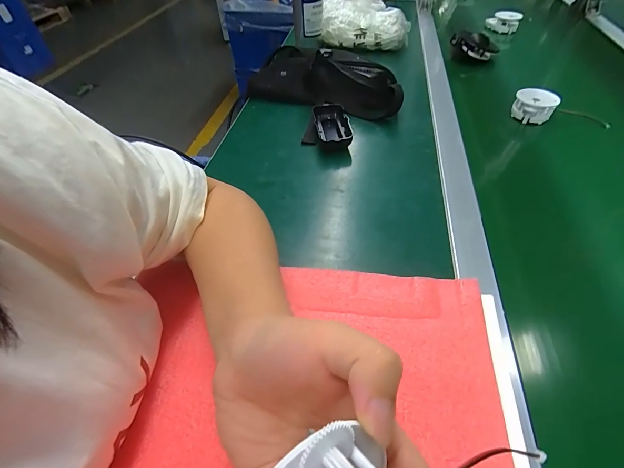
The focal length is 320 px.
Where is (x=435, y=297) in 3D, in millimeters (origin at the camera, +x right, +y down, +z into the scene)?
(119, 61, 302)

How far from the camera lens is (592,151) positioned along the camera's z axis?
2.533 ft

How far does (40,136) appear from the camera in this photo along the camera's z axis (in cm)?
18.1

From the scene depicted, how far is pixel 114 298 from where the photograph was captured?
0.24 m

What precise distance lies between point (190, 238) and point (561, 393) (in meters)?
1.38

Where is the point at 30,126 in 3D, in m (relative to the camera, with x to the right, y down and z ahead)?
(-0.159, -0.061, 0.179)

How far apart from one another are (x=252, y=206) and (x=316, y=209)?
0.12m

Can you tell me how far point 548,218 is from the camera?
1.00m

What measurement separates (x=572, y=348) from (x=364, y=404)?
1353 mm

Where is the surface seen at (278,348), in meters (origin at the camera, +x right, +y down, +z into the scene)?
(-0.015, 0.053, 0.145)

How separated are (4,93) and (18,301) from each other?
0.380 ft

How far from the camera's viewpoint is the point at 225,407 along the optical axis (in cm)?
15.5

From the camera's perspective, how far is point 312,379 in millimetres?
134

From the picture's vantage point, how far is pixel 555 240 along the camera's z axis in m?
1.01

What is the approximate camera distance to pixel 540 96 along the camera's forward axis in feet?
1.68

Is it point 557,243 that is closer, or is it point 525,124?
point 525,124

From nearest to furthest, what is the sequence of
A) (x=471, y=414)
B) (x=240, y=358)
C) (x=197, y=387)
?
(x=240, y=358)
(x=471, y=414)
(x=197, y=387)

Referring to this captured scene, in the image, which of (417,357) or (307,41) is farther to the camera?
(307,41)

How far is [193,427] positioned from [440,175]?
1.356 ft

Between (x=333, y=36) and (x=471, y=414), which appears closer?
(x=471, y=414)

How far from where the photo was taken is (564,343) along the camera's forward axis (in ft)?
3.62

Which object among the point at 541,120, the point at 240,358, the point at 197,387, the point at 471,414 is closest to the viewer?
the point at 240,358

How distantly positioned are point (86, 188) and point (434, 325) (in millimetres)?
287
